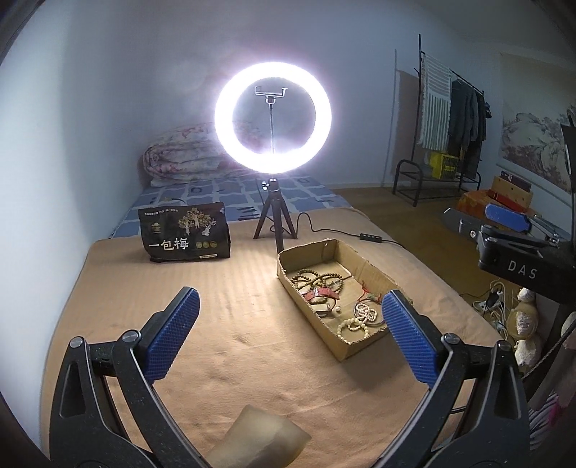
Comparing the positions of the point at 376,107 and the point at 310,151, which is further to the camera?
the point at 376,107

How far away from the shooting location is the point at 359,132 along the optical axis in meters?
1.872

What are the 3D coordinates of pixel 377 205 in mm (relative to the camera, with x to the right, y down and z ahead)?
(755, -185, 1784)

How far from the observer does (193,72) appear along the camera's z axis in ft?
3.943

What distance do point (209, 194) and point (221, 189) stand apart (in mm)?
82

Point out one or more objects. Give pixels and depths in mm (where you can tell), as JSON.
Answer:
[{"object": "black snack bag", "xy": [185, 234], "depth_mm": 511}, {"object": "open cardboard box", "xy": [306, 313]}, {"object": "red-strapped watch", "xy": [322, 293], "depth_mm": 371}, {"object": "small tripod", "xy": [274, 190], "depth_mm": 536}]

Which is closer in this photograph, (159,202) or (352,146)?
(159,202)

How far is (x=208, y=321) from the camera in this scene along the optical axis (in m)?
0.371

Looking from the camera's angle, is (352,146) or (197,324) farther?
(352,146)

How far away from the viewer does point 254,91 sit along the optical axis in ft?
1.385

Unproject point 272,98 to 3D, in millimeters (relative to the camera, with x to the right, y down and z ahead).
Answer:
(-36, -277, 420)

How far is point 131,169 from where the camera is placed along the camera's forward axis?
0.891 metres

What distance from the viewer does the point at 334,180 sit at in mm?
2032

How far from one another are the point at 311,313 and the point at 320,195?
2.391ft

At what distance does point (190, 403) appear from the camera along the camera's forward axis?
0.224 meters

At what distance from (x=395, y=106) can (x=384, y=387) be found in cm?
237.4

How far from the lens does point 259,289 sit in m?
0.458

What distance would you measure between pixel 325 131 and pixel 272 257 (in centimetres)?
33.5
